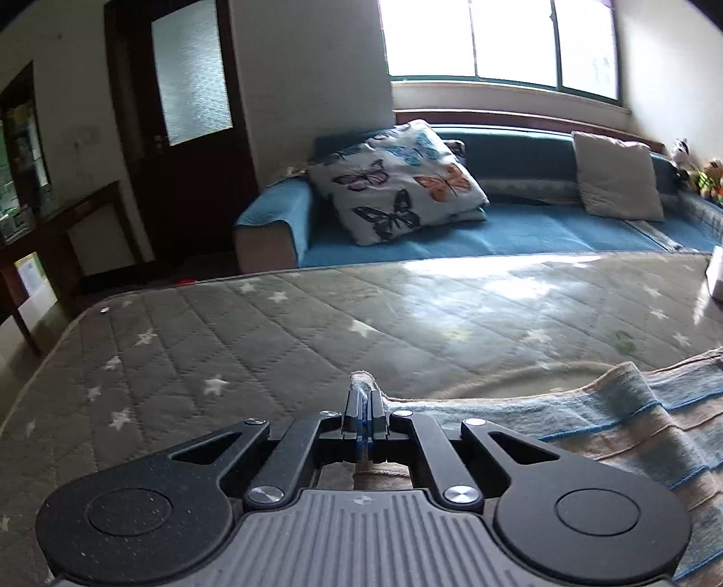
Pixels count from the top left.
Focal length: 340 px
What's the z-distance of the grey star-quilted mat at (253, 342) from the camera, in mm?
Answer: Roughly 314 mm.
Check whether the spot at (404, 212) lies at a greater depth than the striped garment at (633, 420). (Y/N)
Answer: Y.
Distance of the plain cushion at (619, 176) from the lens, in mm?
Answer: Roughly 1340 mm.
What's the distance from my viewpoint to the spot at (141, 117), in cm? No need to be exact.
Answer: Roughly 158 cm.
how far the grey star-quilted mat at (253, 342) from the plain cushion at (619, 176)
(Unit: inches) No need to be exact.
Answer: Roughly 78 in.
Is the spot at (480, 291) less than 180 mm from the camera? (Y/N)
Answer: N.
